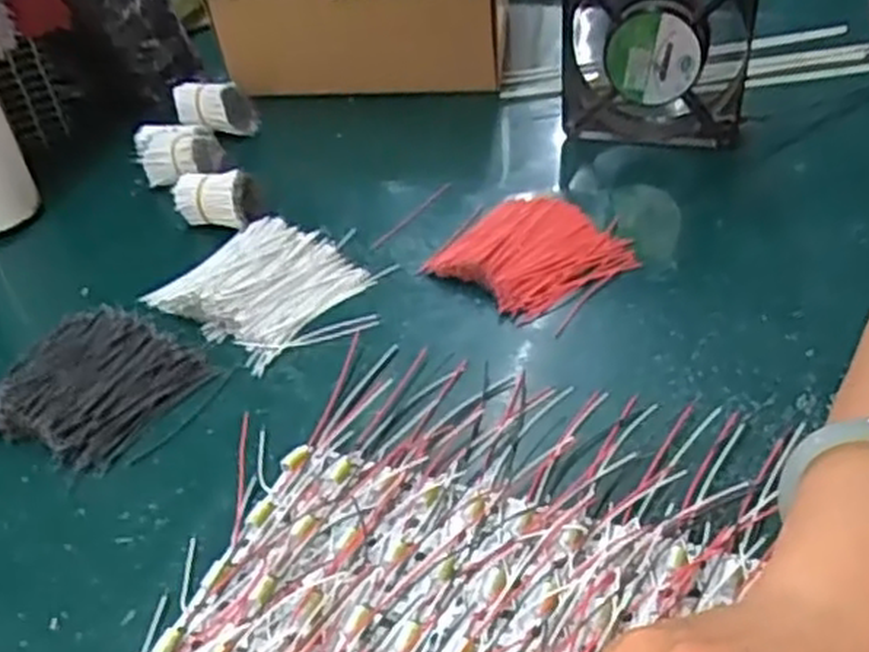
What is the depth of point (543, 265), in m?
0.51
